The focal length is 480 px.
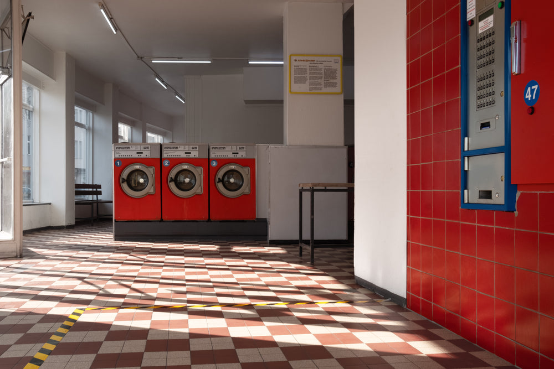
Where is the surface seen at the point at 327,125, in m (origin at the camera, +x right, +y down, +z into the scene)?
(0.71, -0.84, 6.82)

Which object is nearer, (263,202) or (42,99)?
(263,202)

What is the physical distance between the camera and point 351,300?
128 inches

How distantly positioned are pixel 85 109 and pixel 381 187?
381 inches

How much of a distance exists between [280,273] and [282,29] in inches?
191

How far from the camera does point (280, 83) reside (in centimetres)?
1042

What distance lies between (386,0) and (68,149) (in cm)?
754

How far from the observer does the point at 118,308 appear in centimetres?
302

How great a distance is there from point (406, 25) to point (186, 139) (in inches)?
351

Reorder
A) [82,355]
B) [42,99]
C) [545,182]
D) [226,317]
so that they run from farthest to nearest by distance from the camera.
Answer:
1. [42,99]
2. [226,317]
3. [82,355]
4. [545,182]

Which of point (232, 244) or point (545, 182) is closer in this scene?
point (545, 182)

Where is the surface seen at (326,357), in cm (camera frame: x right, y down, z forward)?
(22, 77, 214)

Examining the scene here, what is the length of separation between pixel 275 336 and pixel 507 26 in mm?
1790

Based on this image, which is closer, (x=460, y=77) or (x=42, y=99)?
(x=460, y=77)

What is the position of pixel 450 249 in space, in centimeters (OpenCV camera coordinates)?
(91, 34, 251)

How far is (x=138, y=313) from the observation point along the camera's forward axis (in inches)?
114

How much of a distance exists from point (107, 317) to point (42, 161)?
23.8 feet

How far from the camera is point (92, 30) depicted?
25.9 feet

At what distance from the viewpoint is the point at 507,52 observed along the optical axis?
2031 mm

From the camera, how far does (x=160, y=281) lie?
392 cm

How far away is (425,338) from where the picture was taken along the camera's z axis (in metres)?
2.40

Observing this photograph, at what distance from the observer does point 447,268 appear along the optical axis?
2545 mm

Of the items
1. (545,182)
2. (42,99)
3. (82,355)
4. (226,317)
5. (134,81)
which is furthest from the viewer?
(134,81)
